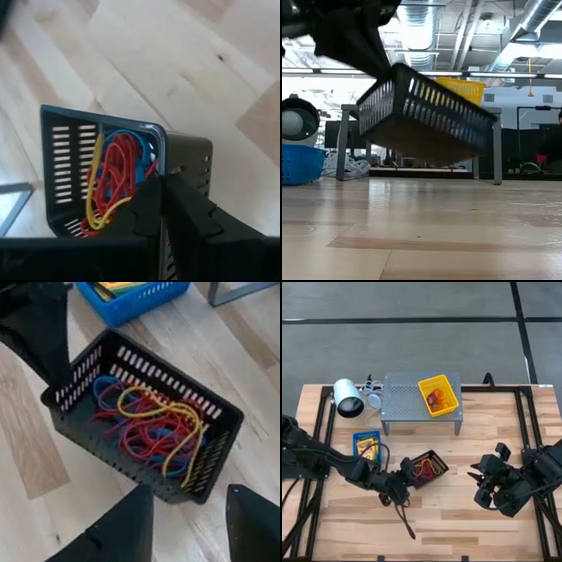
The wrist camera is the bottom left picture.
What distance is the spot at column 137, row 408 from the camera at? 15.9 inches
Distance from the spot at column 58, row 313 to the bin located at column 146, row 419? 5.5 inches
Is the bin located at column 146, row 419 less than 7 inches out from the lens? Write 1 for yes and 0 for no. 0
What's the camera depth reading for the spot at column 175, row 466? 15.0 inches
